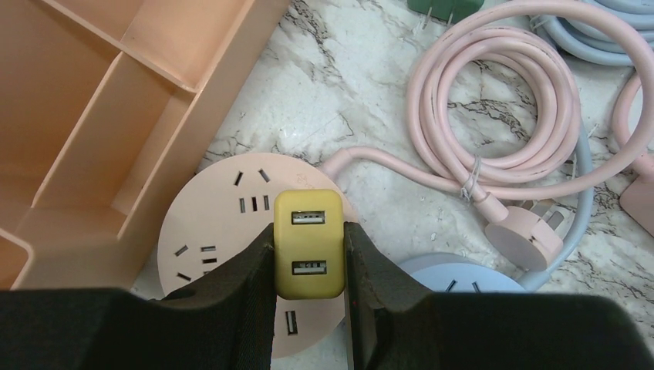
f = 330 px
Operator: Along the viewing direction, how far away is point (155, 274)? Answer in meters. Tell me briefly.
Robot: About 0.201 meters from the camera.
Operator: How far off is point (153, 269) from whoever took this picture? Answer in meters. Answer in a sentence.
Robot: That's 0.202 meters.
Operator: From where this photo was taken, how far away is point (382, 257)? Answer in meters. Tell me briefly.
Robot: 0.103 meters, roughly.
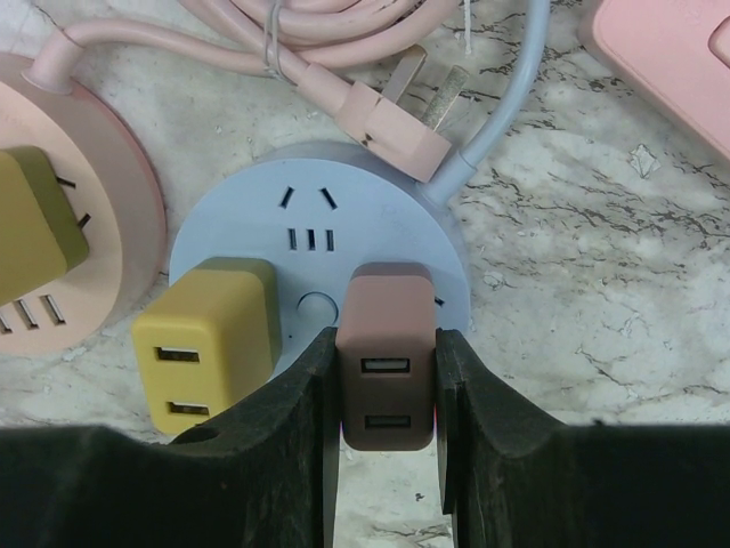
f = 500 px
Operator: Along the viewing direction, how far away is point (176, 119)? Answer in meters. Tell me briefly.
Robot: About 0.188 meters from the camera.
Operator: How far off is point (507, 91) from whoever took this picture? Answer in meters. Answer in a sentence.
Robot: That's 0.149 meters.
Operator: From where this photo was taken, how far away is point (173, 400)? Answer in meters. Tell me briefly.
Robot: 0.143 meters, roughly.
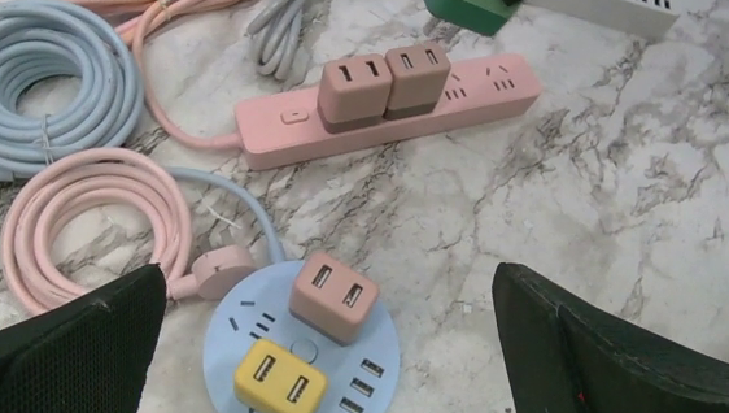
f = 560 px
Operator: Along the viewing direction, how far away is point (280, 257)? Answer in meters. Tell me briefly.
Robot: About 0.339 meters from the camera.
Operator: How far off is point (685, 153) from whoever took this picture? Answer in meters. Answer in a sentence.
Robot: That's 0.460 meters.
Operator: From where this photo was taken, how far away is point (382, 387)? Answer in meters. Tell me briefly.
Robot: 0.305 meters, roughly.
